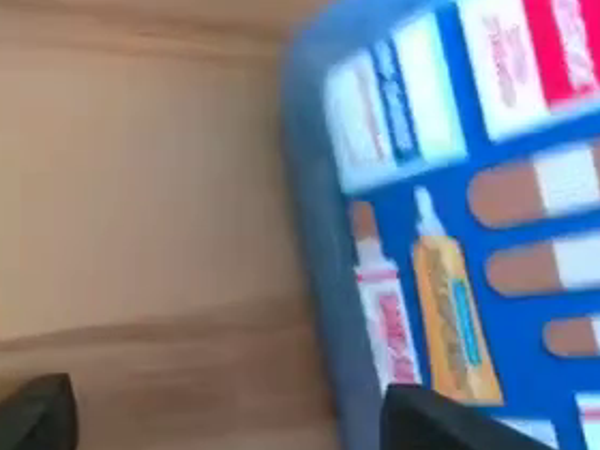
The 3D distance between the surface at column 391, row 138 and the surface at column 536, row 352 comes to 4.2 centimetres.
Comparing the surface at column 363, row 245 and the surface at column 536, row 352, the more distant object is the surface at column 363, row 245.
Measured from the camera, the surface at column 33, row 350 is 10.5 centimetres away.
The box located at column 543, row 193 and the surface at column 48, row 232 are 7.6 centimetres apart.
The estimated depth of the box located at column 543, row 193 from the camera is 10.9 centimetres.
The range from the camera to the surface at column 391, row 138 is 12.5 centimetres.
From where the picture was taken, the surface at column 361, row 54 is about 12.6 centimetres away.
